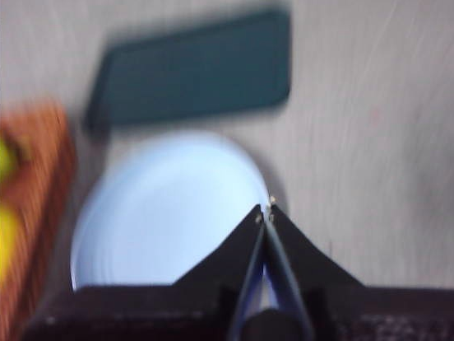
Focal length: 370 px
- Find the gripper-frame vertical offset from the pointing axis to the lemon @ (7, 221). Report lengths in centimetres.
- down 15.6 centimetres
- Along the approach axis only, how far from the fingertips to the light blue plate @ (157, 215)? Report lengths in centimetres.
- 21.8 centimetres
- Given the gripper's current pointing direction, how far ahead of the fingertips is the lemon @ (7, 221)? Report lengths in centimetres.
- 24.4 centimetres
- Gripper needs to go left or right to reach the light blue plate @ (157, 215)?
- left
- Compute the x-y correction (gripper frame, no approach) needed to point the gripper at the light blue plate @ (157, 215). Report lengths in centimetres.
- left 10.9 centimetres, then down 13.2 centimetres
